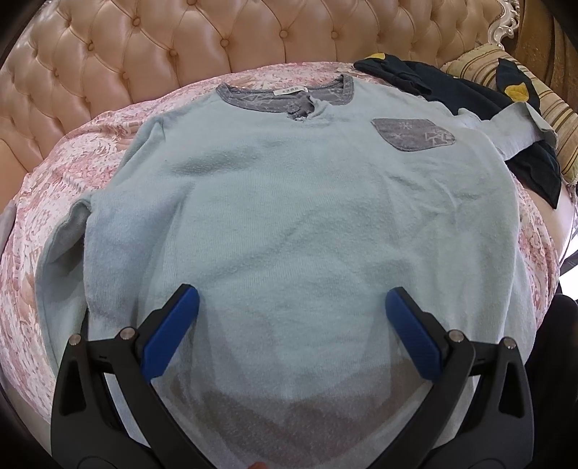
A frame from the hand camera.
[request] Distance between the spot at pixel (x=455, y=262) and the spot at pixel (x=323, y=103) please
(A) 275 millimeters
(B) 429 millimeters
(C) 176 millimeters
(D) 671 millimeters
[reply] (C)
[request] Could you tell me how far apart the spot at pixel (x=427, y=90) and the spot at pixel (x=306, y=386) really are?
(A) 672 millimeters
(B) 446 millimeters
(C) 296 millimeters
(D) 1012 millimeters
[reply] (B)
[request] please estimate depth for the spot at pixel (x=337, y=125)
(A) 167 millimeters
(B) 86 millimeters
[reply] (A)
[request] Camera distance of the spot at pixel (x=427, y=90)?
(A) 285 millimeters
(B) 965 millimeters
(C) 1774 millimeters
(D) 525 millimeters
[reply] (A)
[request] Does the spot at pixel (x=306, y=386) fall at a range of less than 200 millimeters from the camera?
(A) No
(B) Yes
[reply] (B)
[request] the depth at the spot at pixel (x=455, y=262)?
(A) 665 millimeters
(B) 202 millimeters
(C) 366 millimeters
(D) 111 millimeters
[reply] (D)
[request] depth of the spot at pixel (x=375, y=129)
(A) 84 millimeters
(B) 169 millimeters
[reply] (B)
